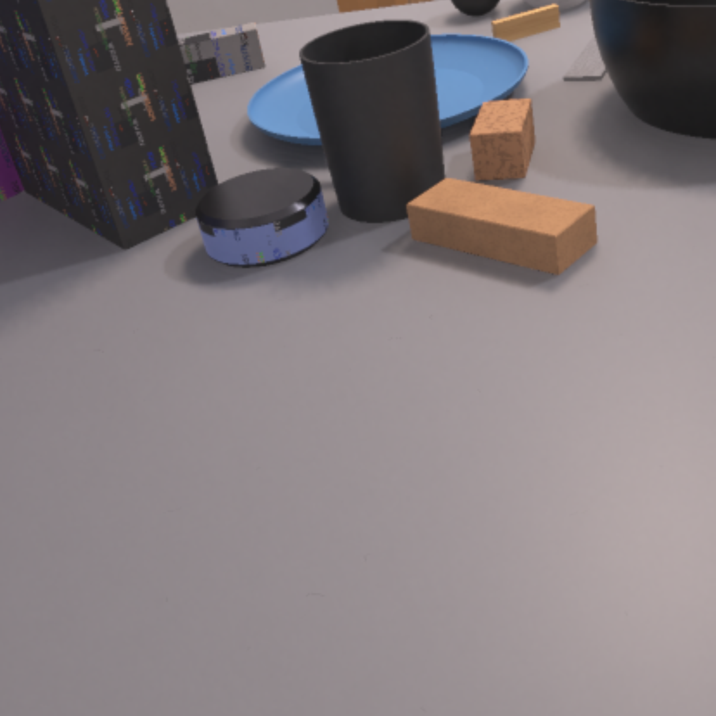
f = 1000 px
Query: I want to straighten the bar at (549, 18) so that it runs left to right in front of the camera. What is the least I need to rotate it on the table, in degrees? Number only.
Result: 18
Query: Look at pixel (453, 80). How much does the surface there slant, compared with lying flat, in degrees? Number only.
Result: 0
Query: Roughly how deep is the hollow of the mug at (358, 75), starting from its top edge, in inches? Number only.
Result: 4.3
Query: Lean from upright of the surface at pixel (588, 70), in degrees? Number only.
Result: 88
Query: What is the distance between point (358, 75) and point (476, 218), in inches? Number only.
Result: 4.5
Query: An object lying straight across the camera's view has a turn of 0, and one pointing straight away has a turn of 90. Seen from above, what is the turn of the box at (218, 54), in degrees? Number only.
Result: 9
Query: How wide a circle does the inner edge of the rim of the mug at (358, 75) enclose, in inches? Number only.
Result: 3.2
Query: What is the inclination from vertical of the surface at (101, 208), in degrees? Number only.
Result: 1
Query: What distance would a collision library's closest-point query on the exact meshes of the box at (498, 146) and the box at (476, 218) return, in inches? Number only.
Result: 1.9
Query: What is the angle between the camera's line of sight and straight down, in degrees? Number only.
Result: 57
